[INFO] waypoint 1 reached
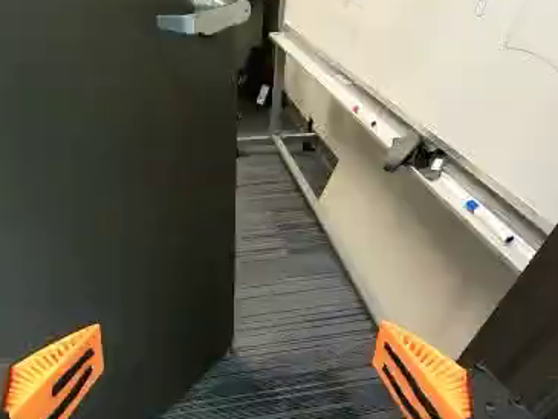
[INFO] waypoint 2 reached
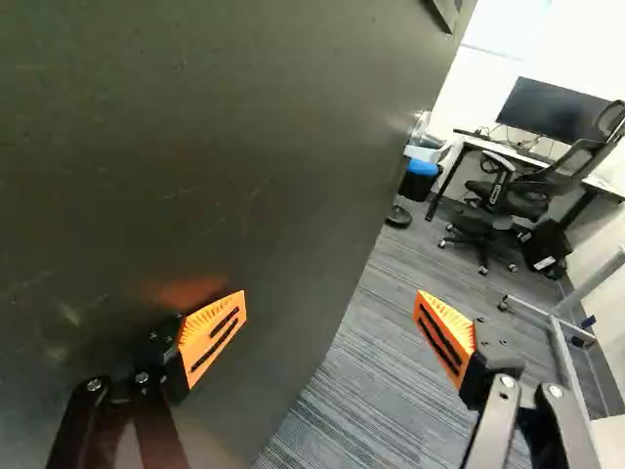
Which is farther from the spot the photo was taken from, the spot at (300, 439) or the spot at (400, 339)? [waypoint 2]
spot at (400, 339)

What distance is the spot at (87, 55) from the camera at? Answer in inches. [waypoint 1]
18.7

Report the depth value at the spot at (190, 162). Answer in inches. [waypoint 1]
27.5

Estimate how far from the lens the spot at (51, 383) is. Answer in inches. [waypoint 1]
4.9

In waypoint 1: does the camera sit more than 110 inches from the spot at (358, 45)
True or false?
False.

